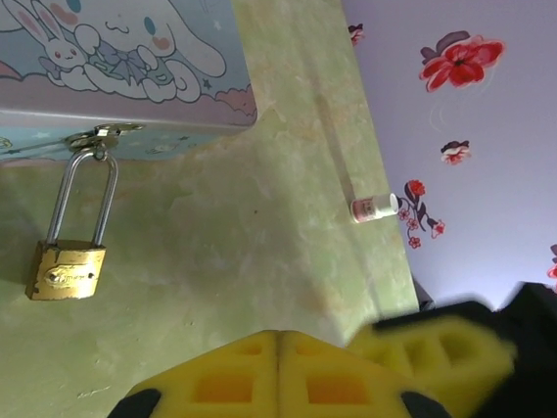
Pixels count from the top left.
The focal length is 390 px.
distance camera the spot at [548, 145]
542 millimeters
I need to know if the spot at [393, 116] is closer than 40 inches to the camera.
Yes
